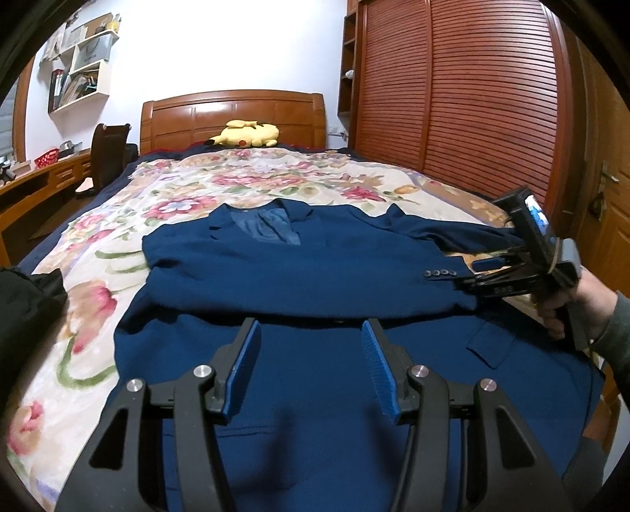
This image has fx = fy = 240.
### Compare the depth of the spot at pixel [388, 395] and the spot at pixel [226, 89]; which is closer to the camera?
the spot at pixel [388, 395]

### Compare the depth of the spot at pixel [239, 144] and the spot at pixel [408, 90]; which is closer to the camera?
the spot at pixel [408, 90]

### Compare the depth of the spot at pixel [412, 113] and the spot at pixel [217, 199]; which is closer to the camera?
the spot at pixel [217, 199]

### Is the separation between the spot at pixel [251, 103] and the camera under 300 cm?
yep

### For the log: distance between the spot at pixel [412, 113] and the spot at pixel [226, 89]?
135.3 cm

### How far apart are the spot at pixel [217, 199] and the spot at pixel [388, 395] in real space, point to point?
65.2 cm

